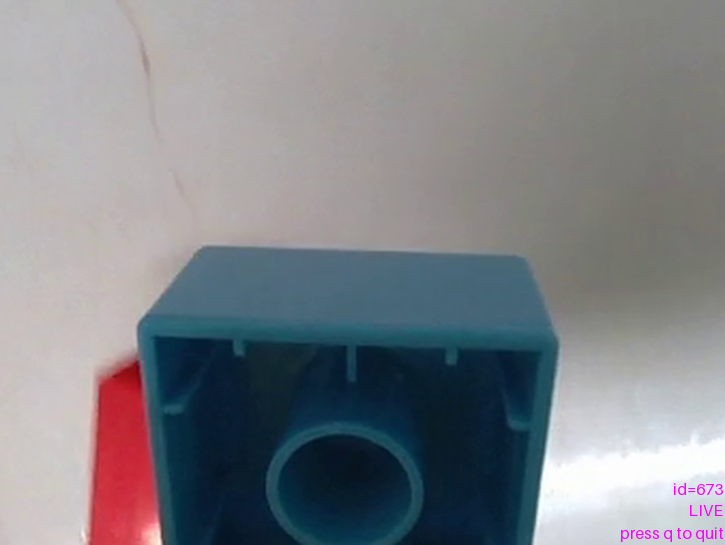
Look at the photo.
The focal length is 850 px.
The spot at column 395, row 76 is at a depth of 0.147 m.
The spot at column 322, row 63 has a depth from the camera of 0.150 m.
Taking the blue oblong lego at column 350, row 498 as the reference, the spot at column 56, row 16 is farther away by 0.084 m.
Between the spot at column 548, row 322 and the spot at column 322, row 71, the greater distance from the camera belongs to the spot at column 322, row 71.
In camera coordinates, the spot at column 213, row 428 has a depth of 0.078 m.
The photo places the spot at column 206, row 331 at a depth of 0.067 m.
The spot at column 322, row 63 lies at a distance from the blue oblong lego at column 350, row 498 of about 0.094 m.
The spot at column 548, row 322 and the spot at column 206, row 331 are 0.028 m apart.
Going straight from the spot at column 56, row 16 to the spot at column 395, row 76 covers 0.066 m.
